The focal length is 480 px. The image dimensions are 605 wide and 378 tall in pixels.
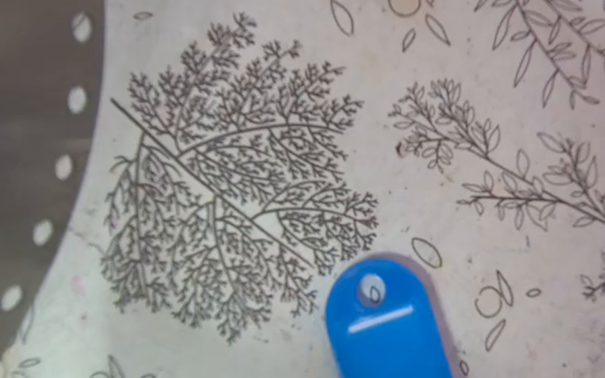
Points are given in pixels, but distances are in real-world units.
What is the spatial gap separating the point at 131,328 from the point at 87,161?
0.034m

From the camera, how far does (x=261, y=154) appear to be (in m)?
0.109

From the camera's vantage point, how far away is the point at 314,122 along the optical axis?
10.8cm

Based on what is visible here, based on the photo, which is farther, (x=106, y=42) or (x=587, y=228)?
(x=106, y=42)

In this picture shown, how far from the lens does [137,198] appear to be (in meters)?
0.114

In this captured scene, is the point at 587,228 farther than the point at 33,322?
No

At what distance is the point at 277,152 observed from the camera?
4.28 inches

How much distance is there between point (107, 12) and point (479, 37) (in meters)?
0.080

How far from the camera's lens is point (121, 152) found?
4.56 inches

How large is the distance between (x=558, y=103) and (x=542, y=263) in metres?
0.033

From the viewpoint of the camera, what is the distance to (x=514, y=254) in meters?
0.095

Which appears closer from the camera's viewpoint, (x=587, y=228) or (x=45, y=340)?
(x=587, y=228)

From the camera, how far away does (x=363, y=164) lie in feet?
0.342

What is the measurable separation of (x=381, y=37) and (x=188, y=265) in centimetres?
6.1

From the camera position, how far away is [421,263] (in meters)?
0.099

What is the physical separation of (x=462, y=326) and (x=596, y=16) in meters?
0.070

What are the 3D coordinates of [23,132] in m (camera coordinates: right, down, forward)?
(-0.055, -0.010, 0.121)

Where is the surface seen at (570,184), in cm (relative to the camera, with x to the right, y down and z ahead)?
(5.7, -0.1, 9.4)

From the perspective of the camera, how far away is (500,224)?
0.316ft

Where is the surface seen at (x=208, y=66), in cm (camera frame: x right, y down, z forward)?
(-1.8, -2.4, 11.4)

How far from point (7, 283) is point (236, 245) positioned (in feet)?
0.154
